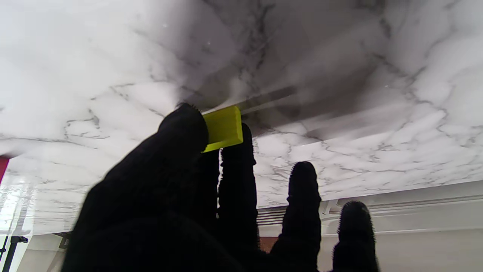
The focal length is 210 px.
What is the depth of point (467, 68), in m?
0.091
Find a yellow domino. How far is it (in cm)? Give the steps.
Position in the image: (224, 129)
Edges: (216, 110), (225, 147)
Size in the image = sqrt((225 - 216)**2 + (147 - 110)**2) = 38 px
Real size ~ 2.0 cm
Depth = focal length * real size / size in the image = 210 * 2.0 / 38 = 11.1 cm
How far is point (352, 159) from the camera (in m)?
0.203
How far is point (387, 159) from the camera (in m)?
0.211
